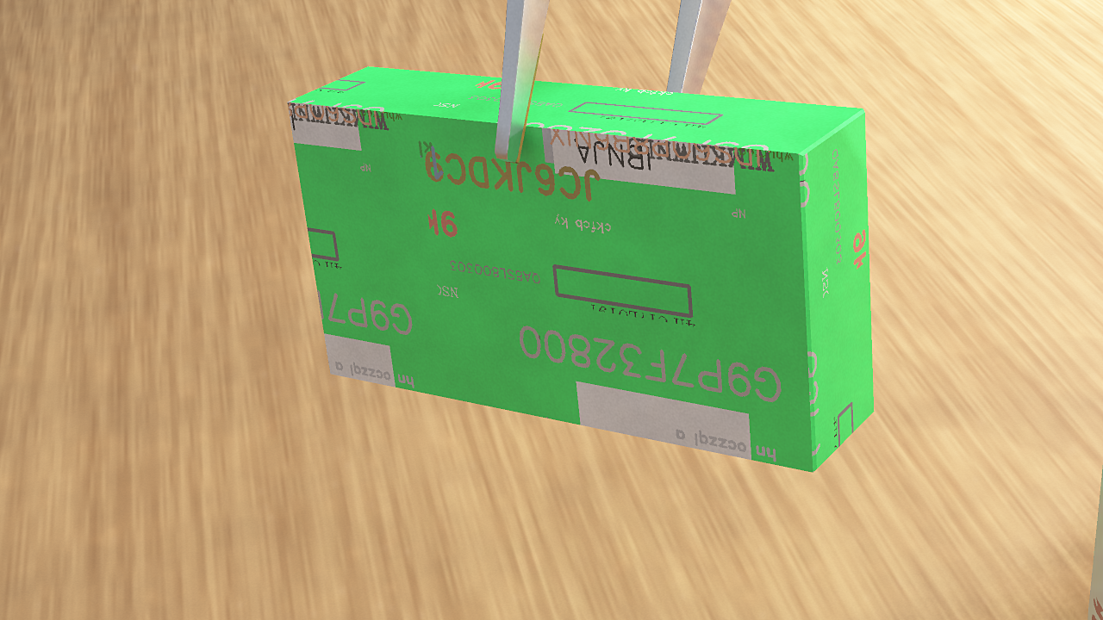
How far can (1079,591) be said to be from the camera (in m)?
0.70

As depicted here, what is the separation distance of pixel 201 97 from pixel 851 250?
795 mm

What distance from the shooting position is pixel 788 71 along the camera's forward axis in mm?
1178

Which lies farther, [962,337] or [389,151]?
[962,337]

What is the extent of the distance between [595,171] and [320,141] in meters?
0.10

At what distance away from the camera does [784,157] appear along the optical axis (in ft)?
1.49

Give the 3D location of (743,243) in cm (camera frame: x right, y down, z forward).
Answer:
(5.0, -1.7, 47.2)

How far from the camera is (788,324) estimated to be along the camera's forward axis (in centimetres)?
47.4

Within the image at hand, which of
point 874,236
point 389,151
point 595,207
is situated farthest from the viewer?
point 874,236

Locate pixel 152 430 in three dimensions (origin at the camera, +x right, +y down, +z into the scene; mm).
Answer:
(-187, 57, 847)

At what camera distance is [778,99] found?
1139 mm

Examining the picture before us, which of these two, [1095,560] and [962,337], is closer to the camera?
[1095,560]

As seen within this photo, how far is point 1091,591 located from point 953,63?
68.6 centimetres

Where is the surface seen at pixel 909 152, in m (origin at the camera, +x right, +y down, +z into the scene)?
(0.209, -0.092, 1.057)

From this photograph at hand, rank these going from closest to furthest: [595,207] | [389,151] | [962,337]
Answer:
[595,207] < [389,151] < [962,337]

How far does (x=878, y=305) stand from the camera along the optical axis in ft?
2.97

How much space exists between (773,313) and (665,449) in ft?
1.10

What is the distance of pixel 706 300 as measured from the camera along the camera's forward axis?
0.49m

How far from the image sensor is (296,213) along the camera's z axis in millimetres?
1042

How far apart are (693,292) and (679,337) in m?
0.01

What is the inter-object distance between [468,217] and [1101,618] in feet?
0.71

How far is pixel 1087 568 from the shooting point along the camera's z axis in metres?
0.71

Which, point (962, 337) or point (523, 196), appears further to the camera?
point (962, 337)
